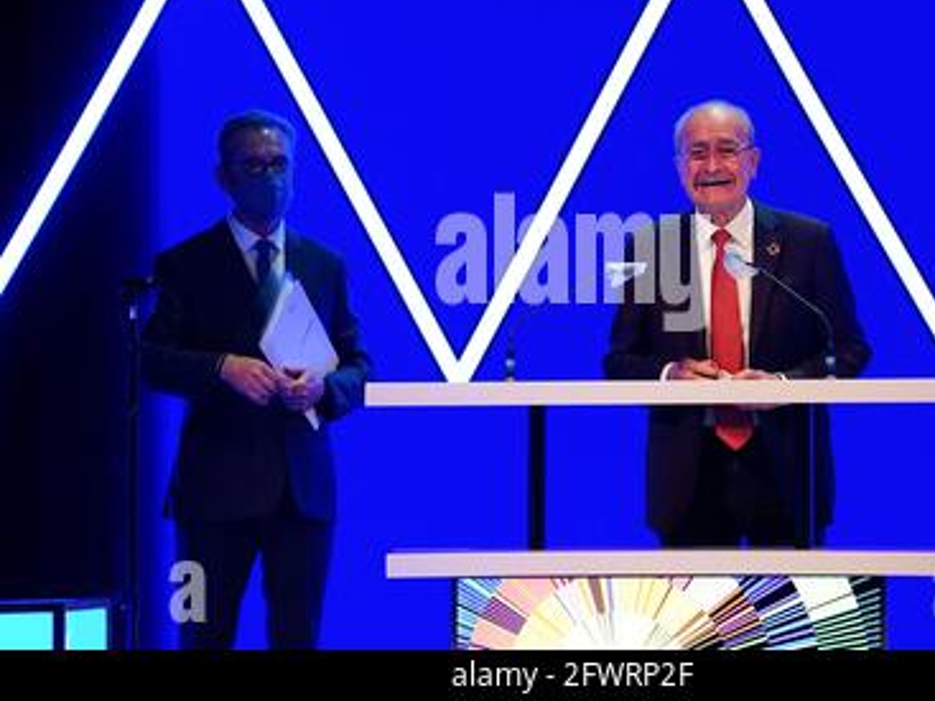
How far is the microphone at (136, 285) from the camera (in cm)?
1219.5
